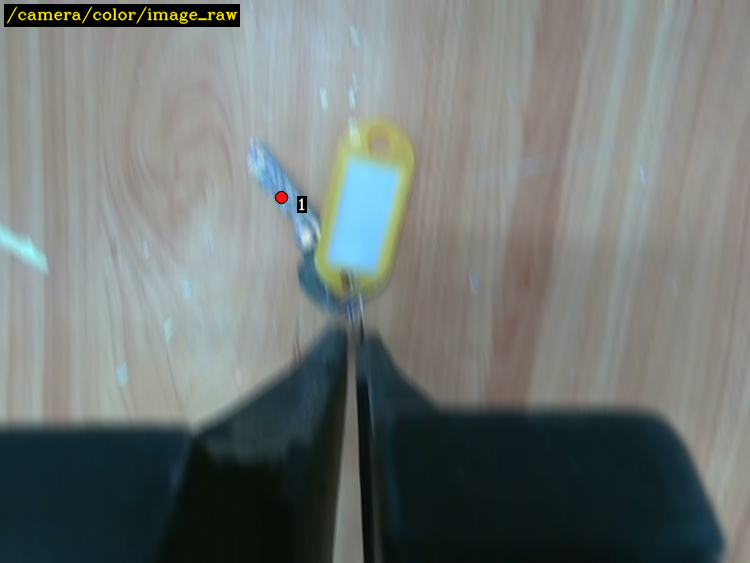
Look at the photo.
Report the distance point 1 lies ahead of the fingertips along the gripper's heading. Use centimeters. 2.7 centimeters
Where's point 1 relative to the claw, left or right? left
